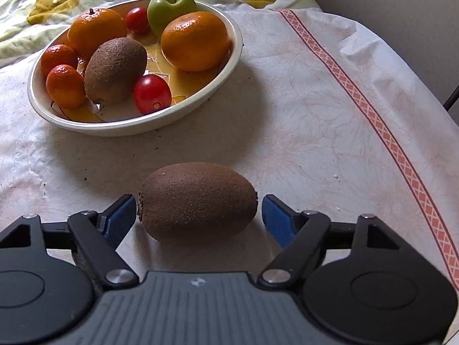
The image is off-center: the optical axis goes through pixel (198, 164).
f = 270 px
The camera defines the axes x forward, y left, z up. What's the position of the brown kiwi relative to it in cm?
(11.8, -0.1, -2.8)
